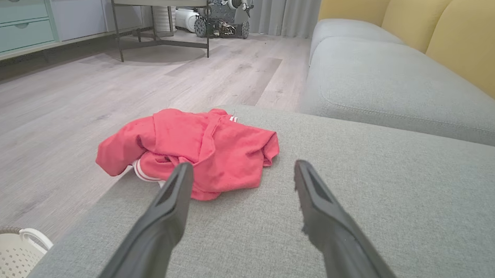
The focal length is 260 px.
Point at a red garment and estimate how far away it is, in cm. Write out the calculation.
Position in the image: (228, 149)
Edges: (120, 129), (261, 169)
Size in the image = √((261 - 120)² + (169 - 129)²) = 147 px
Actual size ≈ 17.6 cm
Depth = focal length × actual size / size in the image = 260 × 17.6 / 147 = 31.1 cm
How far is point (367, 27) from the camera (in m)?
2.057
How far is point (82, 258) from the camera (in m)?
0.234
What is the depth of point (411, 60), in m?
1.015
